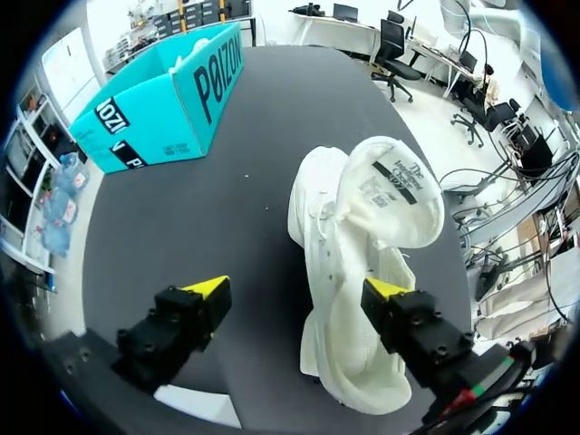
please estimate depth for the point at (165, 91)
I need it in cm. I'd say 15.4 centimeters.
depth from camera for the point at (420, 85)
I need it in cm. Estimated at 216.7 centimeters.
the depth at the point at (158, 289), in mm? Around 190 millimeters.
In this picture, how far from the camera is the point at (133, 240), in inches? It's about 8.4 inches away.
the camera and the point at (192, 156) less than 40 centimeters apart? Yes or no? yes
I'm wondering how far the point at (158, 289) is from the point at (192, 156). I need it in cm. ~21.0 centimeters
